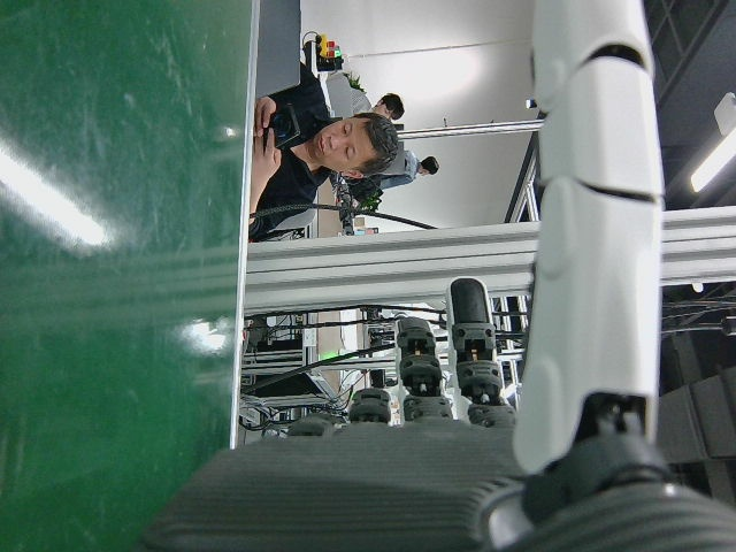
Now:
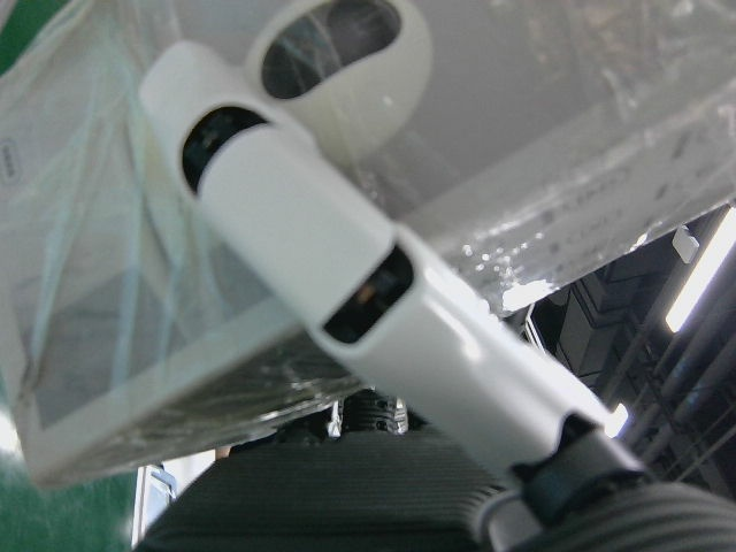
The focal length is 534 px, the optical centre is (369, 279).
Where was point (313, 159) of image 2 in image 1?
out of view
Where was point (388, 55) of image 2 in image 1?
out of view
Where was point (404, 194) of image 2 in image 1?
out of view
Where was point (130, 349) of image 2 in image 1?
out of view
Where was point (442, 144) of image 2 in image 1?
out of view
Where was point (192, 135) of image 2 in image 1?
out of view
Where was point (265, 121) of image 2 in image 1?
out of view
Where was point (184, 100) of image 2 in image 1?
out of view
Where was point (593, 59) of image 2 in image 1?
out of view
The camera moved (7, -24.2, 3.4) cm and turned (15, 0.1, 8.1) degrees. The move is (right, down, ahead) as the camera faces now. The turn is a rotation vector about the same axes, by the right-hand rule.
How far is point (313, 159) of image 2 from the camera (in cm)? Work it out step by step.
In image 1: out of view, so can't triangulate
Depth ≈ 8.3 cm
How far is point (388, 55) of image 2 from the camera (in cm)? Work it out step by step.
In image 1: out of view, so can't triangulate
Depth ≈ 10.7 cm
